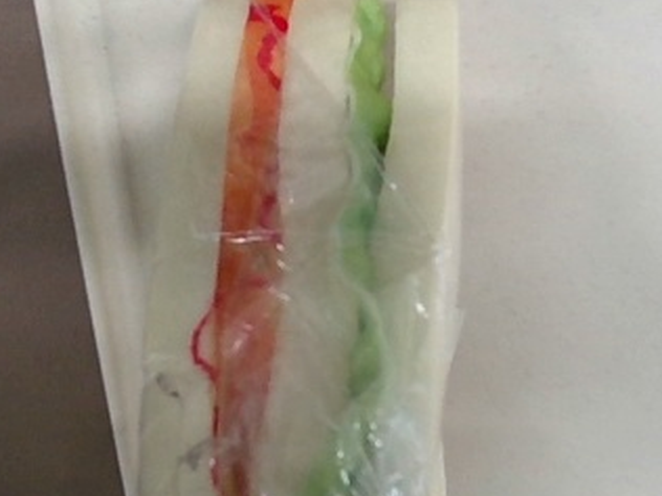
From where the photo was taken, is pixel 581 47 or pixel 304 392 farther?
pixel 581 47

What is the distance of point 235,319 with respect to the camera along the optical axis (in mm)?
116

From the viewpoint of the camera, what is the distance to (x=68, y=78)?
197 mm

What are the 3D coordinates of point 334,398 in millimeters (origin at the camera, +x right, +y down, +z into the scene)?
(1, 20, 110)

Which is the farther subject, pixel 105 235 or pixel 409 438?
pixel 105 235

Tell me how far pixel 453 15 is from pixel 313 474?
94 mm

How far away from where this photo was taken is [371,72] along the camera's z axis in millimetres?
145

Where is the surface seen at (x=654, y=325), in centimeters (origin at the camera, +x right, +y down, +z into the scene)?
(8.2, 2.0, 20.1)

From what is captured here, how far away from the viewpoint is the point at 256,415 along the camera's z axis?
0.11m

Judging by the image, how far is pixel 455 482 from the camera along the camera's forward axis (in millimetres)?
220

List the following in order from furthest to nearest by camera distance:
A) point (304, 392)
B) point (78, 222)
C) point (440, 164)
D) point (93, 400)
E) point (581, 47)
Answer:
1. point (93, 400)
2. point (78, 222)
3. point (581, 47)
4. point (440, 164)
5. point (304, 392)

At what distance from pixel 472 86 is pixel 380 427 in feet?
0.34

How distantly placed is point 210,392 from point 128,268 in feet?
0.36

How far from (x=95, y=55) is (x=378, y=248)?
4.29 inches

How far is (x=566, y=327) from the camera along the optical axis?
0.20 m

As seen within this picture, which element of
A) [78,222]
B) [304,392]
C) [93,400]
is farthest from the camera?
[93,400]

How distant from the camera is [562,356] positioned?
0.21 meters

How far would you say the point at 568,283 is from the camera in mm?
200

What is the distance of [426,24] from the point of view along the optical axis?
155mm

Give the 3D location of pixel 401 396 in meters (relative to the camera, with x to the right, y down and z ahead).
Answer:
(0.010, 0.021, 0.112)

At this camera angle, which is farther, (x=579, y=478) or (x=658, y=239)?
(x=579, y=478)

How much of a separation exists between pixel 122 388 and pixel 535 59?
13.5cm
